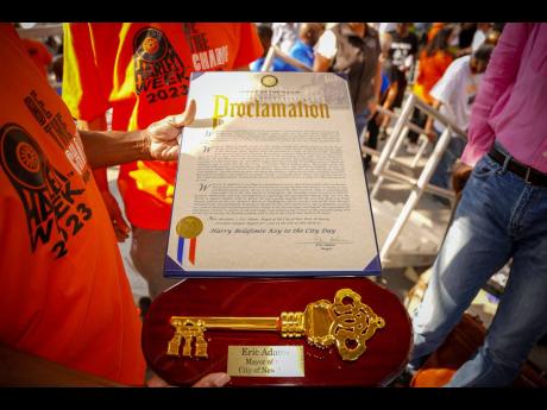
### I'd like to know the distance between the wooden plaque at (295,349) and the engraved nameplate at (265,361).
3.5 centimeters

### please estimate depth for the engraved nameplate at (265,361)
43.1 centimeters

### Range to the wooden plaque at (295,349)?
44.0 centimeters

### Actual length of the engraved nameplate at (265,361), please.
8.0 centimeters

